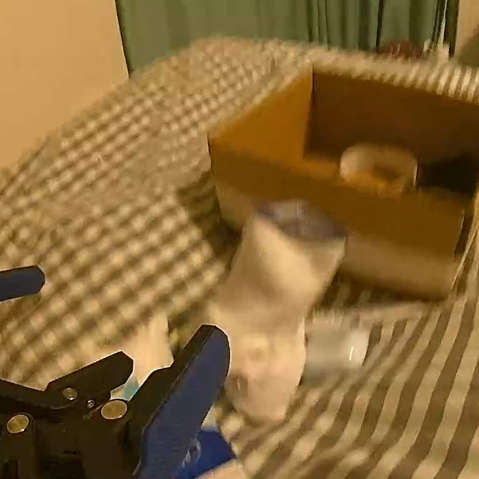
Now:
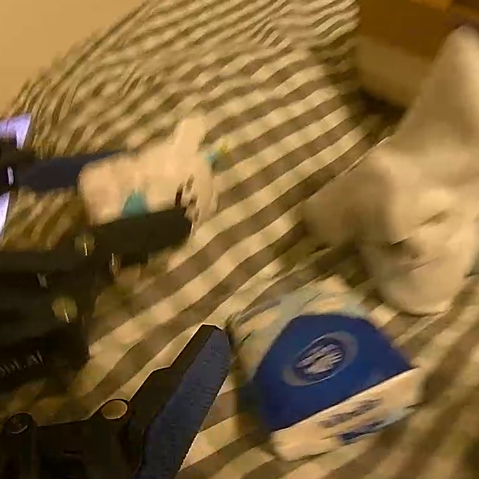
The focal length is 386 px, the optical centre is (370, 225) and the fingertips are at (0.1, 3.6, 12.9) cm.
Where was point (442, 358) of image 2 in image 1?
[271, 453]
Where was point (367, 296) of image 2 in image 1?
[224, 408]
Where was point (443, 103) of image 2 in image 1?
[248, 274]
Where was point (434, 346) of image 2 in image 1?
[266, 444]
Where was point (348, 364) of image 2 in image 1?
[197, 459]
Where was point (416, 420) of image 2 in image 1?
out of view
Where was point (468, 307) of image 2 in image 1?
[295, 414]
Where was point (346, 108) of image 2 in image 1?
[208, 245]
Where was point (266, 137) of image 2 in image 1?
[144, 285]
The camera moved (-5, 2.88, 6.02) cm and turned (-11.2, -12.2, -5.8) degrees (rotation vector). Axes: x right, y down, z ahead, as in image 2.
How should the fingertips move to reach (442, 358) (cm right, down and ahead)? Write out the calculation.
In image 1: (271, 453)
Lens distortion: too large to triangulate
Depth: about 14.0 cm
Right of the camera: about 2.8 cm
Down from the camera: about 5.1 cm
From the fingertips = (right, down, depth) - fingertips = (2.8, 5.1, 14.0) - (0.1, 3.6, 12.9) = (2.7, 1.5, 1.1) cm
Between the fingers? maybe
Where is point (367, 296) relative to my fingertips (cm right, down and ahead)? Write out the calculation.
In image 1: (224, 408)
Lens distortion: too large to triangulate
Depth: about 18.0 cm
Right of the camera = (x - centre x) * depth / focal length = (367 - 370) * 18.0 / 386 = -0.1 cm
Down from the camera = (y - centre y) * depth / focal length = (296 - 225) * 18.0 / 386 = 3.3 cm
From the fingertips = (right, down, depth) - fingertips = (-0.1, 3.3, 18.0) - (0.1, 3.6, 12.9) = (-0.2, -0.3, 5.1) cm
Between the fingers? no
